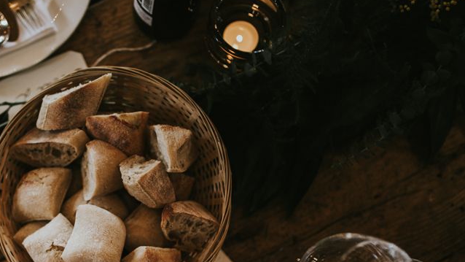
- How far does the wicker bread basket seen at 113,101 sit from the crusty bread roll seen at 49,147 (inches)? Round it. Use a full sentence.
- The estimated distance from the wicker bread basket seen at 113,101 to the crusty bread roll seen at 49,147 is 4 in.
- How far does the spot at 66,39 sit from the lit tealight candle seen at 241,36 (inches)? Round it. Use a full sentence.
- The estimated distance from the spot at 66,39 to the lit tealight candle seen at 241,36 is 7 in.
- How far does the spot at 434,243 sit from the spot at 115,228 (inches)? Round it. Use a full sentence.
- The estimated distance from the spot at 434,243 to the spot at 115,228 is 14 in.
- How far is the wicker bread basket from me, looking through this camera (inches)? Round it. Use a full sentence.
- From where the picture was taken, the wicker bread basket is about 30 in away.
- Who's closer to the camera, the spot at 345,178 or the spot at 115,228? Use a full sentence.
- In the comparison between the spot at 345,178 and the spot at 115,228, the closer to the camera is the spot at 115,228.
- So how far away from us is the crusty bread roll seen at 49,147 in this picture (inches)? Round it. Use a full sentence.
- The distance between the lens and the crusty bread roll seen at 49,147 is 28 in.
